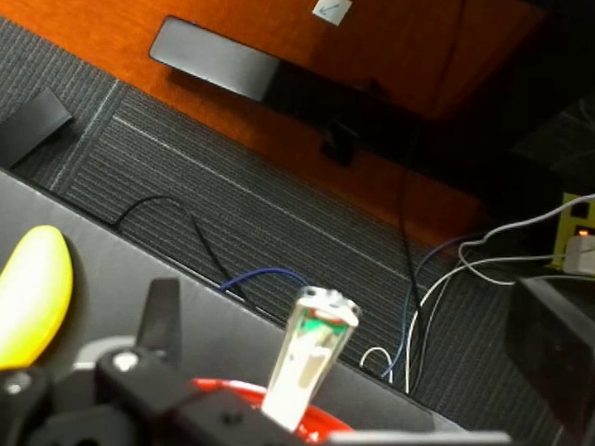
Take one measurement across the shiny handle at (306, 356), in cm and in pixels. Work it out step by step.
Actual size ≈ 1.4 cm
Edge pixels: (283, 343), (329, 370)
Size in the image = √((329 − 283)² + (370 − 343)²) = 53 px
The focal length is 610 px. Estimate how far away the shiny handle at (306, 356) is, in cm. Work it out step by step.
Distance = focal length × actual size ÷ size in the image = 610 × 1.4 ÷ 53 = 16.1 cm
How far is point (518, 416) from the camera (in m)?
0.97
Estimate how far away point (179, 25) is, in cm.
103.6
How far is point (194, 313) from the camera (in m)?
0.25
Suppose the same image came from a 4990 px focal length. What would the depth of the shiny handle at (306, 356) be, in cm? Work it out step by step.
Distance = focal length × actual size ÷ size in the image = 4990 × 1.4 ÷ 53 = 131.8 cm
